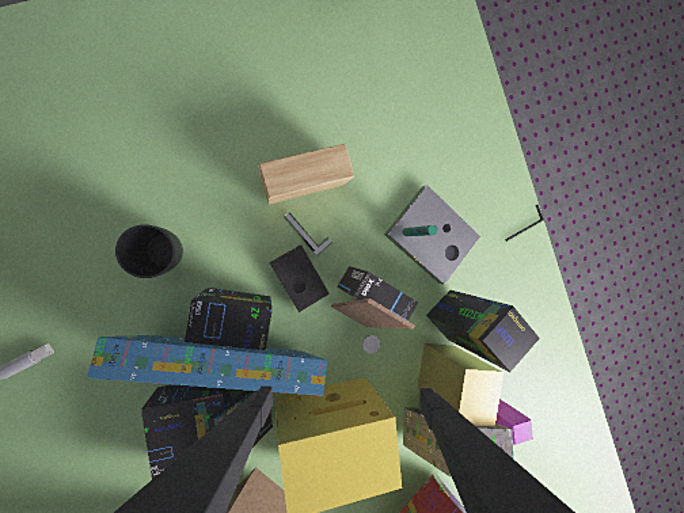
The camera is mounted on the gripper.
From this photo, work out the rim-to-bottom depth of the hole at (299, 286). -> 0.4 centimetres
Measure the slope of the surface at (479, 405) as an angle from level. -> 0 deg
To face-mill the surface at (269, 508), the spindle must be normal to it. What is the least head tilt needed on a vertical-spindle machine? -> 35 deg
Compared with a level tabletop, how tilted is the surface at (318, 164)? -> 0 deg
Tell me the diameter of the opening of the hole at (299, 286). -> 1.6 centimetres
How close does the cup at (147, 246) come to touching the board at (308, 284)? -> 9.2 centimetres
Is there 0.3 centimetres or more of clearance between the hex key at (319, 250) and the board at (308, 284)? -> yes
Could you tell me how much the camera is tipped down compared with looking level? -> 76 deg
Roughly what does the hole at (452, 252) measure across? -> 2.1 centimetres
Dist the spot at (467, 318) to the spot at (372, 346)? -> 12.4 centimetres
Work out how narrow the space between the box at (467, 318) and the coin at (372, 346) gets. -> 7.2 centimetres
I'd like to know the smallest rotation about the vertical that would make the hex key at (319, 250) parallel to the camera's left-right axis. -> 49 deg
